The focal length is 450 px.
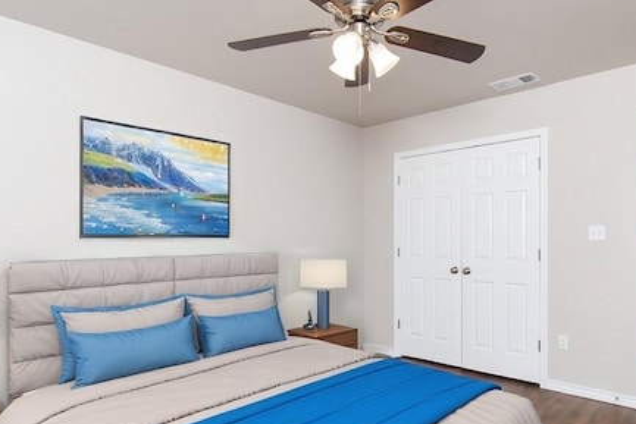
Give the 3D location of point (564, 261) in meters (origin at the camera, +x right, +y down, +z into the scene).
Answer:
(2.01, 0.41, 3.39)

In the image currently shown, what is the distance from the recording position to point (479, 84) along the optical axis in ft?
11.6

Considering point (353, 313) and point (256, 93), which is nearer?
point (256, 93)

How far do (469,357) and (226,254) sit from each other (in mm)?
2397

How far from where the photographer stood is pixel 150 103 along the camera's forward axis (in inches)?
134

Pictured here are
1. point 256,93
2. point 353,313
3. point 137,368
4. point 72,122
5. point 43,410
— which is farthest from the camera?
point 353,313

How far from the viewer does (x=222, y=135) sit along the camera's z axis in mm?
3801

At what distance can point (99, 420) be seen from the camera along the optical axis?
1.94m

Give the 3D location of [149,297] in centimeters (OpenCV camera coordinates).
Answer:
(-111, 58, 315)

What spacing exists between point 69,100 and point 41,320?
53.3 inches

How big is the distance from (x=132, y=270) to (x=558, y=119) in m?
3.39

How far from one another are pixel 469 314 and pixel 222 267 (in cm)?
226

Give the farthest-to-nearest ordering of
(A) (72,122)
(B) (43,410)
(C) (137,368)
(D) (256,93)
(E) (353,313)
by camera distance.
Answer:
(E) (353,313) → (D) (256,93) → (A) (72,122) → (C) (137,368) → (B) (43,410)

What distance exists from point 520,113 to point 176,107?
2.80 m

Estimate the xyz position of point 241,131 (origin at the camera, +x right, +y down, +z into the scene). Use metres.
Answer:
(-0.62, -0.68, 3.93)

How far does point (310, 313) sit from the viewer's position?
4.27 meters

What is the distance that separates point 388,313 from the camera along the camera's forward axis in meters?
4.72

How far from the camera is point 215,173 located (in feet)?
12.2

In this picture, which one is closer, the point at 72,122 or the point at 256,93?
the point at 72,122

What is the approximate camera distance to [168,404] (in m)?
2.09

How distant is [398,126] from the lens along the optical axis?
469 centimetres

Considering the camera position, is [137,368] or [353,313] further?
[353,313]

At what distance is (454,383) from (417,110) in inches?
113
